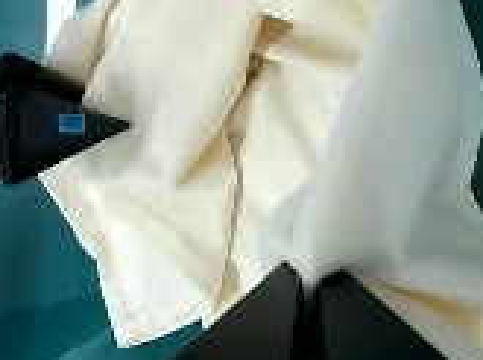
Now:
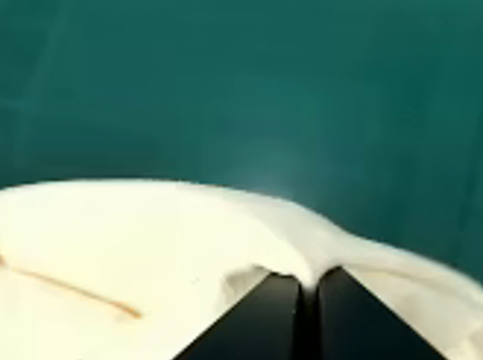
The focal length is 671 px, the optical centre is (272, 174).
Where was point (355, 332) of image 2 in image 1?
on the gripper
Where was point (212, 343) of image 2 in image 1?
on the gripper
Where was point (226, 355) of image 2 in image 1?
on the gripper
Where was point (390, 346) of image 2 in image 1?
on the gripper
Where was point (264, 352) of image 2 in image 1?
on the gripper
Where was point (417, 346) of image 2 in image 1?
on the gripper
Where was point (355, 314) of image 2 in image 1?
on the gripper
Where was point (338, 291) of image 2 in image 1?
on the gripper
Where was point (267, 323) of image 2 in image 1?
on the gripper
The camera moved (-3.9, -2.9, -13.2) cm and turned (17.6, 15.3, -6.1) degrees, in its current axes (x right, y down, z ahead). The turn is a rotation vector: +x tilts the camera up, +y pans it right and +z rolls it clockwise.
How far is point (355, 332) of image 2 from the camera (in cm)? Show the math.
Match in image 1: it moves with the camera, so can't triangulate
Depth ≈ 12.3 cm
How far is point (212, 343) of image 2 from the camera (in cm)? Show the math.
Match in image 1: it moves with the camera, so can't triangulate
Depth ≈ 11.7 cm
